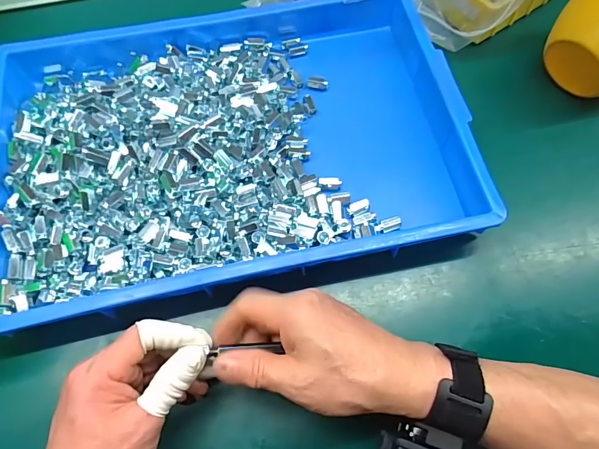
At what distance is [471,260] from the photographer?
363 millimetres

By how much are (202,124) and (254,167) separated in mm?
63

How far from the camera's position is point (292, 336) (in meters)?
0.272

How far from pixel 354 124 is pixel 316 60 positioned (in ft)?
0.290

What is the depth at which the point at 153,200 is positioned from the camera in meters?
0.377

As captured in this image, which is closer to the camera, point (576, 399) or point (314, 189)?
point (576, 399)

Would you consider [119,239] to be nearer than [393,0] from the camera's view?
Yes

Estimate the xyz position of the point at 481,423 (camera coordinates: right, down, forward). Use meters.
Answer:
(0.113, 0.123, 0.247)

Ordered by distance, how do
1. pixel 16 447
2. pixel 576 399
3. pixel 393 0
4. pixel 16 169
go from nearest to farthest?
pixel 576 399
pixel 16 447
pixel 16 169
pixel 393 0

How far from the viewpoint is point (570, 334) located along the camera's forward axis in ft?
1.084

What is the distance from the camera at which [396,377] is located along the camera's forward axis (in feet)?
0.844

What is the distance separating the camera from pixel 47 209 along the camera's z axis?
0.379 m

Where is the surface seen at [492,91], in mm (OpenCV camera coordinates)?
(216, -149, 451)

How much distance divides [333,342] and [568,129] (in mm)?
344

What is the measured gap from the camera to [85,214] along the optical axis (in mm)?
374

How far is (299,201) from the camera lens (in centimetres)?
37.4

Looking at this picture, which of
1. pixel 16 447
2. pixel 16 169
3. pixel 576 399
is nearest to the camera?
pixel 576 399

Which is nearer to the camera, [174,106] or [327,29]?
[174,106]

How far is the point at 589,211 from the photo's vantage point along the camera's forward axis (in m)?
0.378

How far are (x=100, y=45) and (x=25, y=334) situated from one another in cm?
30.0

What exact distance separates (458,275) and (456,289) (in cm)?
1.2

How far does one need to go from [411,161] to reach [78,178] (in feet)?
1.003

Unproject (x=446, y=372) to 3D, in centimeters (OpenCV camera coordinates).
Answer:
(9.5, 9.5, 25.9)
